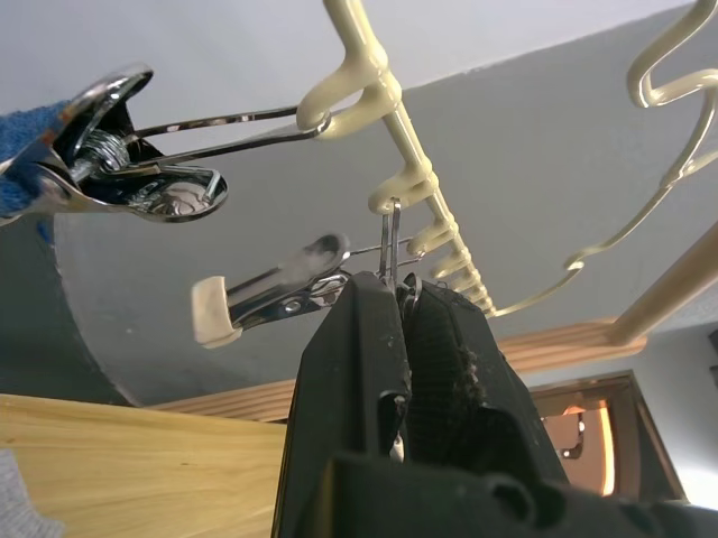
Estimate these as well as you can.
> When you look at this photo, can you tell me which of the two, point (102, 499) or point (433, 509), is positioned farther away from the camera that took it?
A) point (102, 499)
B) point (433, 509)
A) point (102, 499)
> Where along the depth axis is point (325, 450), counting from the camera?
A) 29 millimeters
B) 61 millimeters
B) 61 millimeters
> Point (390, 378) — depth?
A) 64 millimeters
B) 92 millimeters
C) 45 millimeters
A) 64 millimeters
> How far does point (180, 504) sit from point (310, 359)?
A) 341 millimeters
B) 689 millimeters
A) 341 millimeters
> From the camera, how far is point (180, 504)?
A) 548 millimeters
B) 884 millimeters
C) 339 millimeters
D) 1427 millimeters
C) 339 millimeters
